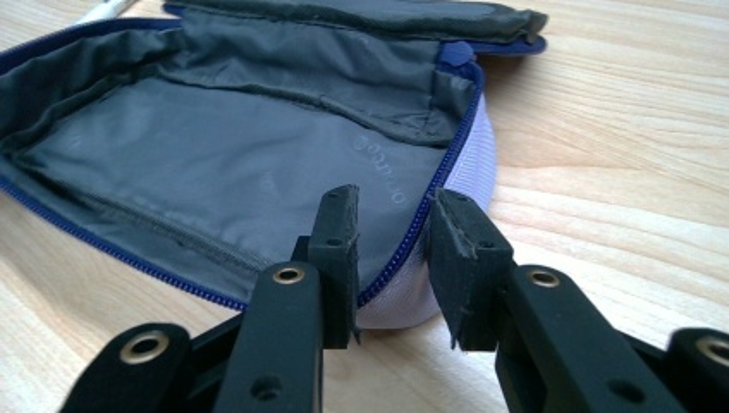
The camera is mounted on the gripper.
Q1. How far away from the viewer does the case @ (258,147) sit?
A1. 181 millimeters, roughly.

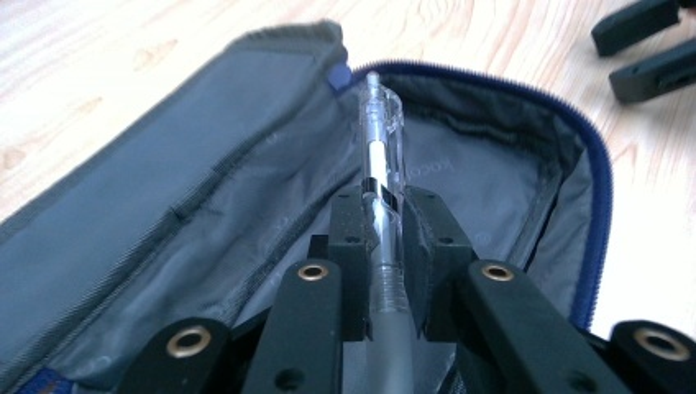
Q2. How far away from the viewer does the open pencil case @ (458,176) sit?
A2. 170 millimeters, roughly.

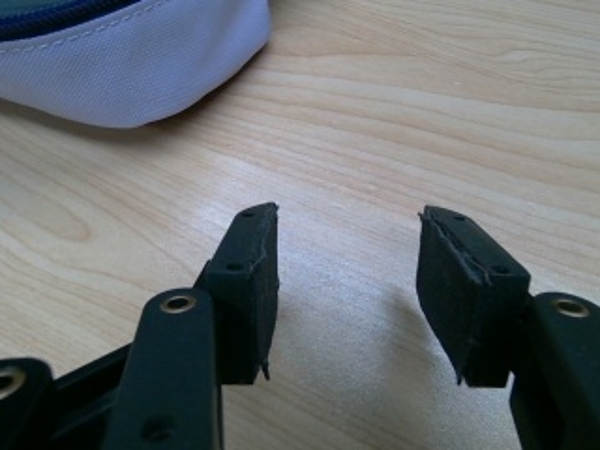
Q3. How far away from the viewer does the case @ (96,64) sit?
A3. 116 millimeters, roughly.

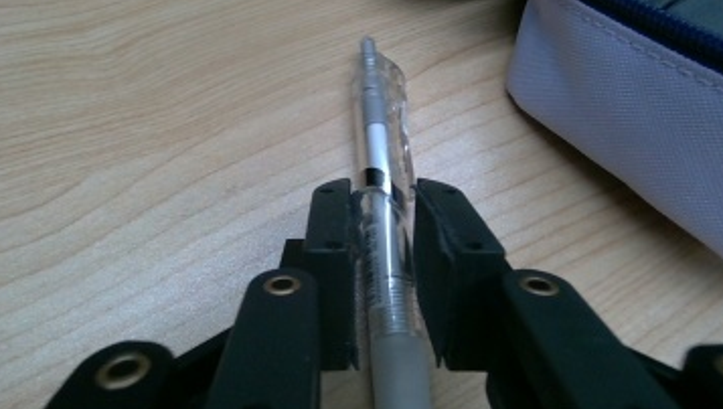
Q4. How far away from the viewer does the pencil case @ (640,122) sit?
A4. 106 millimeters, roughly.

